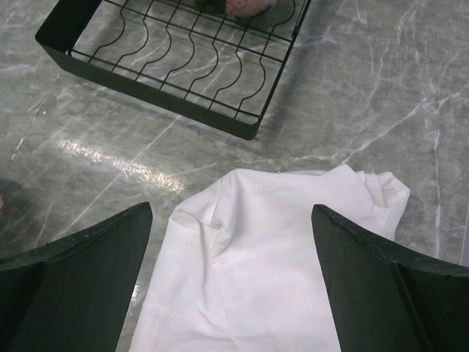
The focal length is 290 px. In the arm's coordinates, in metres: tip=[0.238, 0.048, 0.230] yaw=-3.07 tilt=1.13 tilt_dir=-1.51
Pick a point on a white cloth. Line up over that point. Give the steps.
White cloth: at (237, 285)
Going straight down, the gripper lands at: (232, 231)
Gap right in the image ≈ 0.007 m
Gap up in the image ≈ -0.062 m
Image right, in the arm's axes = (cos(yaw), sin(yaw)) = (cos(-3.07), sin(-3.07)) = (-0.997, -0.072)
Image up, in the arm's axes = (-sin(yaw), cos(yaw)) = (0.072, -0.997)
Move = gap right × image right + gap up × image up = 0.007 × (-0.997, -0.072) + (-0.062) × (0.072, -0.997) = (-0.011, 0.061) m
Target = tip + move = (0.238, 0.048) + (-0.011, 0.061) = (0.227, 0.109) m
Distance to move = √((-0.011)² + 0.061²) = 0.062 m
Lined up before the move (within 0.02 m)? 0.062 ≥ 0.02, so no
